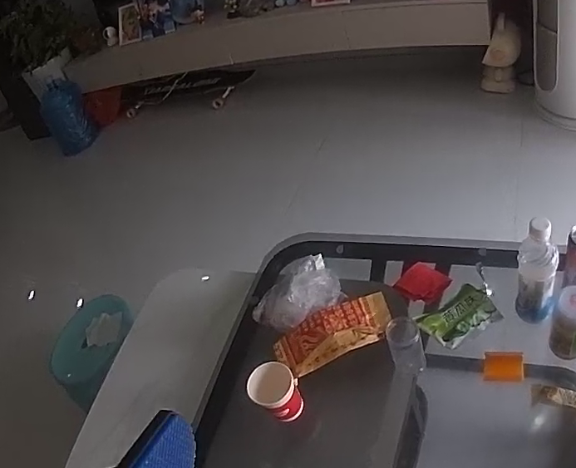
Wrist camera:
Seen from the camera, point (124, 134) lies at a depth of 2.81 metres.
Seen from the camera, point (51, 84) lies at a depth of 2.70 metres.
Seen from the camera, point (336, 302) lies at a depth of 0.83 metres.
